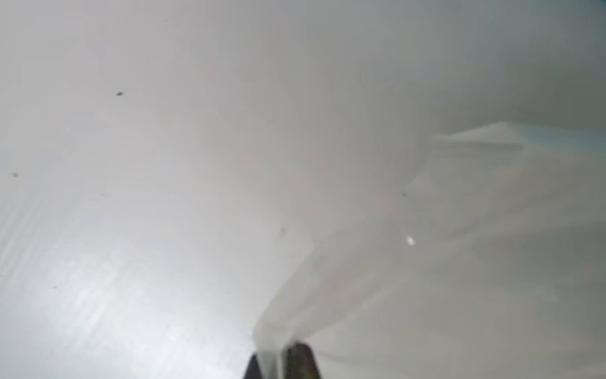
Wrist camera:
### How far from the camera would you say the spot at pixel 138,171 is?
Looks like 8.7 in.

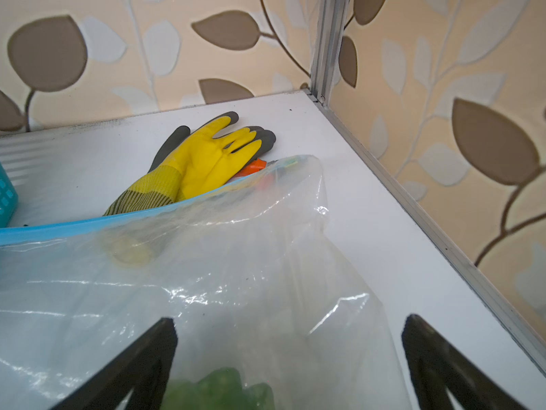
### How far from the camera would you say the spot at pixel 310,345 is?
Looks like 7.5 in.

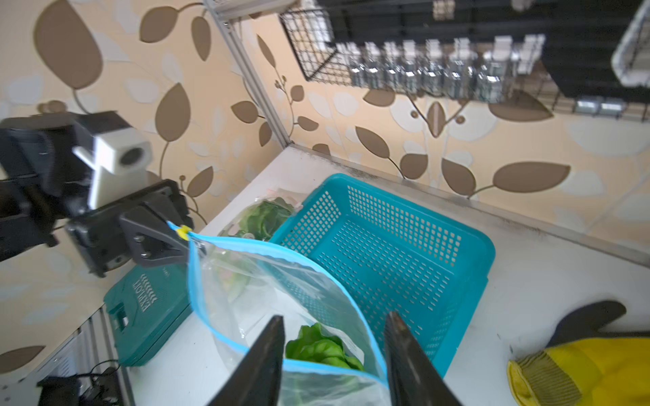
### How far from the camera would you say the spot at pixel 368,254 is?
Looks like 19.5 in.

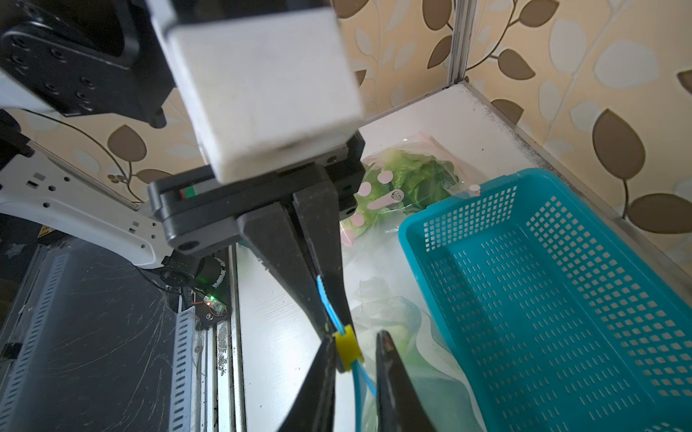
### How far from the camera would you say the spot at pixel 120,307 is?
Looks like 21.4 in.

